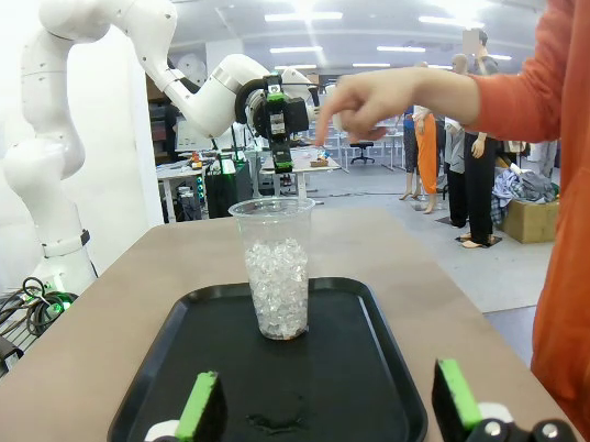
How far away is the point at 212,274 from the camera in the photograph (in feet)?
2.058

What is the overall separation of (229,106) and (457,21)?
16.574 feet

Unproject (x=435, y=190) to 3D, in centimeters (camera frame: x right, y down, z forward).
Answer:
(156.3, -35.1, 427.9)

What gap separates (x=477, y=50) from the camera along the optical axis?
8.810 ft

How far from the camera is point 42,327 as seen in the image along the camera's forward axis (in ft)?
2.232

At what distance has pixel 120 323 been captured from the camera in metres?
0.484

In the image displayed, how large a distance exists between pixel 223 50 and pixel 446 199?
11.900ft

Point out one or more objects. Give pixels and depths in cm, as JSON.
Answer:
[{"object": "iced cup", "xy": [277, 264], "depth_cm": 39.7}]

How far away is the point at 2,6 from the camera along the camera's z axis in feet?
4.895

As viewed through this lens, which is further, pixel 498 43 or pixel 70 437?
pixel 498 43

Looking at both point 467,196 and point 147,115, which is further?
point 467,196

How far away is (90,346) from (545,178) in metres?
3.909

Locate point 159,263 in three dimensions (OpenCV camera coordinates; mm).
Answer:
(-250, 76, 710)

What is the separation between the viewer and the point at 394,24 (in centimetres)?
498.2

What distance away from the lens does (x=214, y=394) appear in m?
0.125

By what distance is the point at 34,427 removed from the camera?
0.926ft

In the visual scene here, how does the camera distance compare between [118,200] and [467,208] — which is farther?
[467,208]

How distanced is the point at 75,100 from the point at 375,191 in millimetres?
3929
